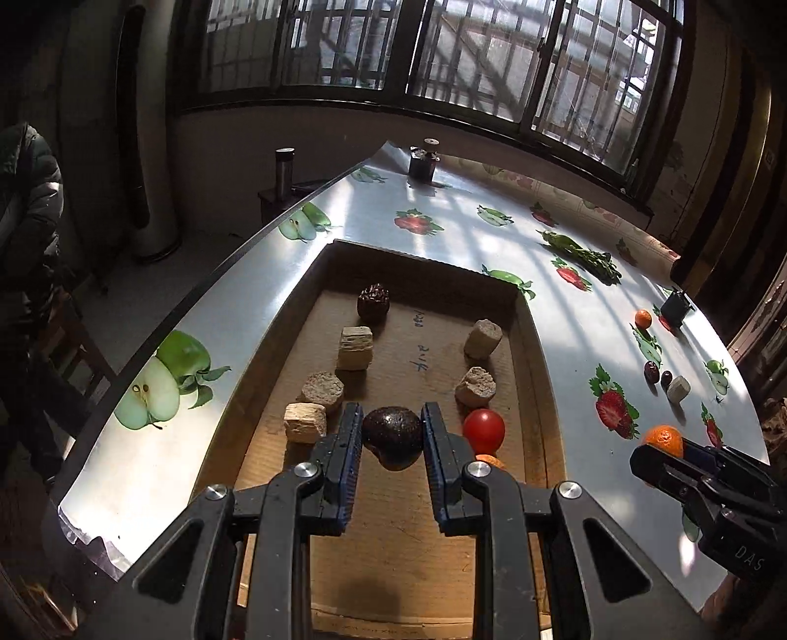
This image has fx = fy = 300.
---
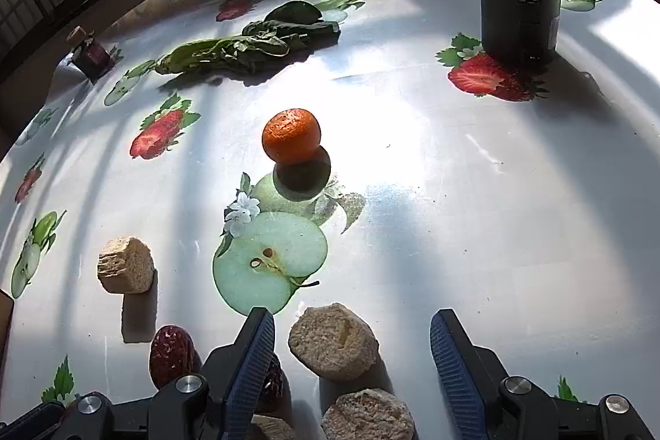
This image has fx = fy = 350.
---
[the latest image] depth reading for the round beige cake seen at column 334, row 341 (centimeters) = 10.7
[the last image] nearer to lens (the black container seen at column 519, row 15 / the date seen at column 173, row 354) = date
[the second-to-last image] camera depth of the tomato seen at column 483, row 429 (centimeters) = 17.9
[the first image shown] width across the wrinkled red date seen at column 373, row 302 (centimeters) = 2.8
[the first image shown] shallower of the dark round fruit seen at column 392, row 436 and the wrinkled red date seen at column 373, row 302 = dark round fruit
